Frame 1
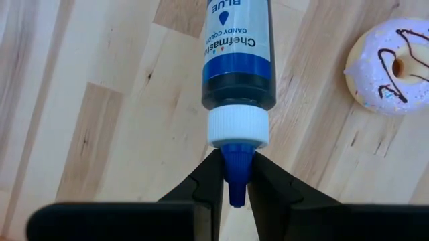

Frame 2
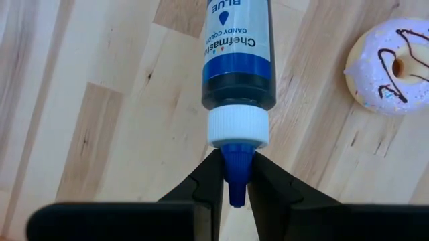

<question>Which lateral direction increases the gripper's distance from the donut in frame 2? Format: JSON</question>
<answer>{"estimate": "left"}</answer>
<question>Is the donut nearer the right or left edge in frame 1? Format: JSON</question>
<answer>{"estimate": "right"}</answer>
